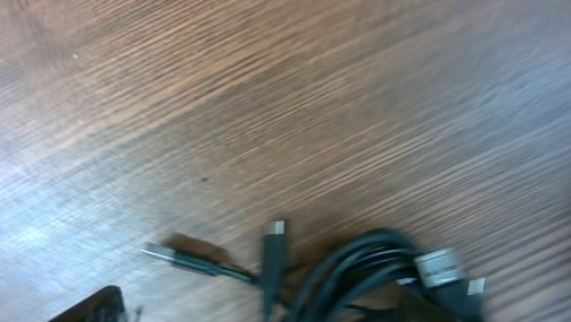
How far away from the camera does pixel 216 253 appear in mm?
170

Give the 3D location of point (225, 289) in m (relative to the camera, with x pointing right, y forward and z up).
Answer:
(-0.029, 0.169, -0.061)

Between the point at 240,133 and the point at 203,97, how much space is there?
2.5 cm

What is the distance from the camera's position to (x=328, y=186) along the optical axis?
6.87 inches

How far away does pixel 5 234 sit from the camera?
0.168 metres

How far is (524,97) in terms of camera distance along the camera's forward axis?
181 mm

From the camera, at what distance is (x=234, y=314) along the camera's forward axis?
0.551 feet

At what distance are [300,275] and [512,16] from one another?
0.161 m

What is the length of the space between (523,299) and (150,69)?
208mm

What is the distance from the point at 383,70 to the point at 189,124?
9.7 cm

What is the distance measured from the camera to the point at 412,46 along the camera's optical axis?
0.596 feet

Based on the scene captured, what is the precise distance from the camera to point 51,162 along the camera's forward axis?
6.75 inches

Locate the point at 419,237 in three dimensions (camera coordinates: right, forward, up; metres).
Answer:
(0.063, 0.174, -0.036)

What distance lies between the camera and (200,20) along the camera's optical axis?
0.180 m

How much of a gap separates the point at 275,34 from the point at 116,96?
0.083 metres

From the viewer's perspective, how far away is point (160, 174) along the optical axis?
17.3 cm

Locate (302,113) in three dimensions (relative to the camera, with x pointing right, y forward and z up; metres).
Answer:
(0.008, 0.177, 0.023)

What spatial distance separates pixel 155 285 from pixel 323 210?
87 mm
